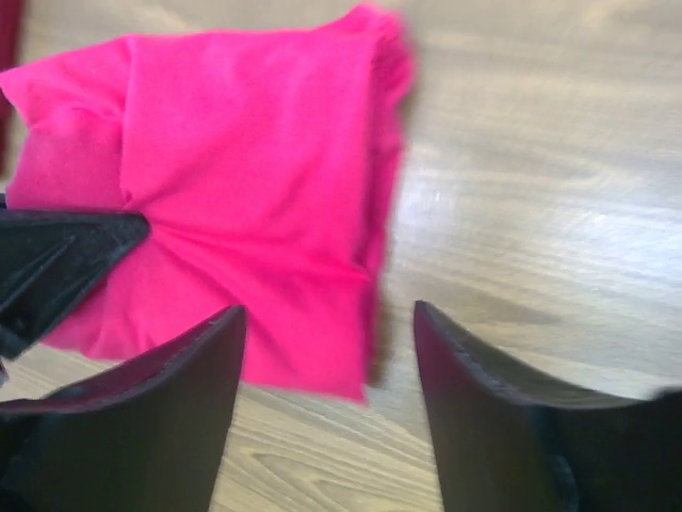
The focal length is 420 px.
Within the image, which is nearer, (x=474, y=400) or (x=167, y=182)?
(x=474, y=400)

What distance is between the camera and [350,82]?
0.692ft

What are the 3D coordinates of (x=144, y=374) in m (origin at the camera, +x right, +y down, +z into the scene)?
(-0.040, 0.023, 0.084)

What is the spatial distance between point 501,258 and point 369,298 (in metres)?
0.07

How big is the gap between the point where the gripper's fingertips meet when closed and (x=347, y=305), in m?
0.07

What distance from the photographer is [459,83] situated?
8.50 inches

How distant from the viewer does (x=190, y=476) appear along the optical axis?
9.6 cm

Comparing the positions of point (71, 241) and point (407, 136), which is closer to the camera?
point (71, 241)

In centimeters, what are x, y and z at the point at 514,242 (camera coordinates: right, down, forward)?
(8.6, -0.8, 21.0)

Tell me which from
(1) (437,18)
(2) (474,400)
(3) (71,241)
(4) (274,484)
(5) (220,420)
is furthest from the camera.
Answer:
(4) (274,484)

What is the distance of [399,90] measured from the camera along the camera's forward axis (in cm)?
22.2

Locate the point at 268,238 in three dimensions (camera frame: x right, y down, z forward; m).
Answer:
(-0.041, -0.011, 0.228)

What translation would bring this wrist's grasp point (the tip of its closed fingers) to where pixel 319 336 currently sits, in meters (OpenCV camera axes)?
(-0.007, 0.021, 0.070)

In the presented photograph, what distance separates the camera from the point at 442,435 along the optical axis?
10.9 centimetres

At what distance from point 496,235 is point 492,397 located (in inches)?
6.10

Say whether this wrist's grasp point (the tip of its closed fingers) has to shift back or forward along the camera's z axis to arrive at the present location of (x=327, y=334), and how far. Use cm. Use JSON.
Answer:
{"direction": "forward", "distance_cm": 6.9}

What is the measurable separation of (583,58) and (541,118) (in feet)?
0.10

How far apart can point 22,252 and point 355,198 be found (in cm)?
15.5

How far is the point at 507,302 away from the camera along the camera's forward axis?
0.21 m

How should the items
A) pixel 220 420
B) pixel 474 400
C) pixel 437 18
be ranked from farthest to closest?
1. pixel 437 18
2. pixel 220 420
3. pixel 474 400

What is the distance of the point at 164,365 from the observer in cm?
8.9

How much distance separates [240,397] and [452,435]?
20.6 centimetres

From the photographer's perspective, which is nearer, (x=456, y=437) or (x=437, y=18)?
(x=456, y=437)

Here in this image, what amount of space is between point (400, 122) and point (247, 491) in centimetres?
25.2

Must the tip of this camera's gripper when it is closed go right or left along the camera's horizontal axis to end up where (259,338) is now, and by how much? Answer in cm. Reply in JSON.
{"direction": "left", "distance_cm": 4.1}

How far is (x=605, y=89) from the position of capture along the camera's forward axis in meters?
0.19

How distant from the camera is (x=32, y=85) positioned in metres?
0.21
